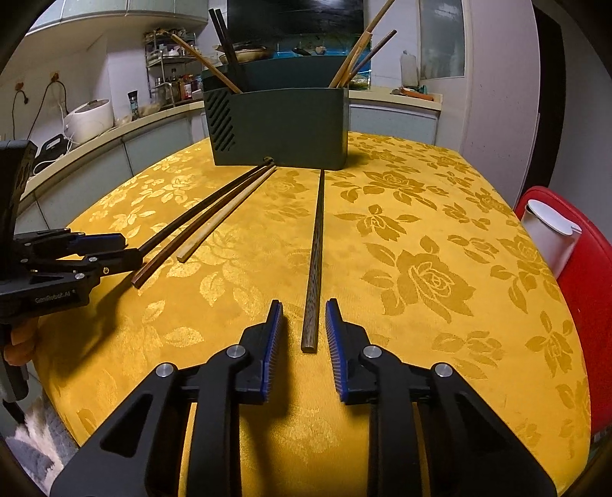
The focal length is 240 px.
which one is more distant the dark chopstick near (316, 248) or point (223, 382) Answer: The dark chopstick near (316, 248)
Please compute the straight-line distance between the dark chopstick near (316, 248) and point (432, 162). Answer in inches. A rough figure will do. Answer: Roughly 13 inches
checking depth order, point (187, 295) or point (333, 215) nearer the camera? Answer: Point (187, 295)
